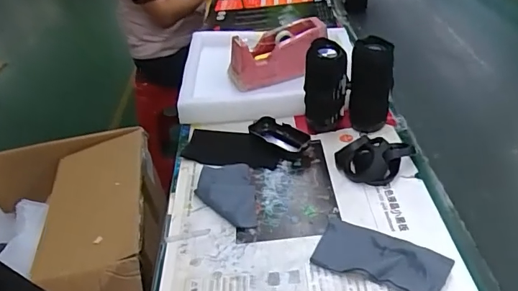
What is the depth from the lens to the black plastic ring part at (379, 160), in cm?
65.1
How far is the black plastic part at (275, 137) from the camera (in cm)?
75.4
